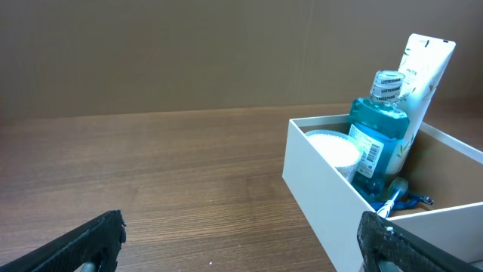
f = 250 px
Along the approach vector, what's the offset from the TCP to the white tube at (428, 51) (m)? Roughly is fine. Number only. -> 0.23
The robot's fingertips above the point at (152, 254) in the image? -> yes
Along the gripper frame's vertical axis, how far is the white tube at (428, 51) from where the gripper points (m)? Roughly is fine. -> 0.04 up
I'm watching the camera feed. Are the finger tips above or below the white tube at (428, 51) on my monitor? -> below
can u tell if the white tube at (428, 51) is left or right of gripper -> right
